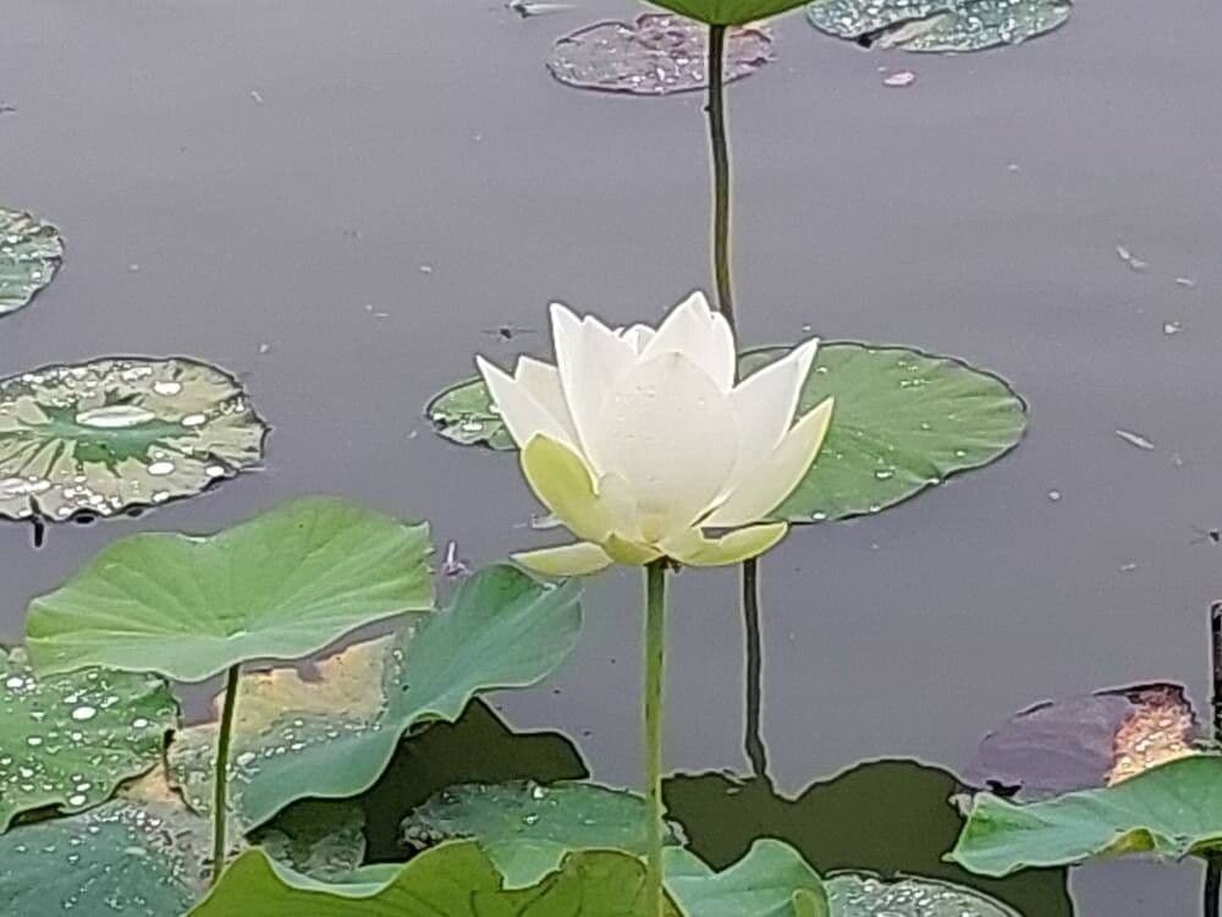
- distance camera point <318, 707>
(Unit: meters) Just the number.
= 2.49
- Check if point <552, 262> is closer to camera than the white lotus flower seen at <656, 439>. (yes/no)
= No
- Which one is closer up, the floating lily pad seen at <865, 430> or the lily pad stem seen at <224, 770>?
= lily pad stem
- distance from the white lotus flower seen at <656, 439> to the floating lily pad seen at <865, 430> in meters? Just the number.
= 1.01
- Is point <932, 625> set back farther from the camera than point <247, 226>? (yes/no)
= No
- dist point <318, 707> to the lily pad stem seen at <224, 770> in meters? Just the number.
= 0.21
